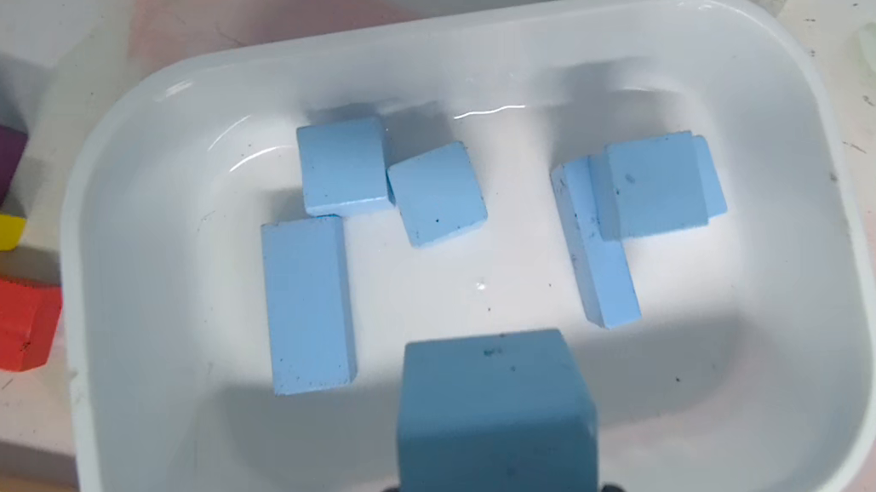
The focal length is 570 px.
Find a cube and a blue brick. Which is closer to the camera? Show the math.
Cube: at (438, 199), depth ≈ 20.9 cm
Blue brick: at (500, 422), depth ≈ 8.3 cm
Compare the depths: 8.3 < 20.9
Closer to the camera: blue brick
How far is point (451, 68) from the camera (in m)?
0.207
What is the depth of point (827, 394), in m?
0.195
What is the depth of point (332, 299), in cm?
21.5
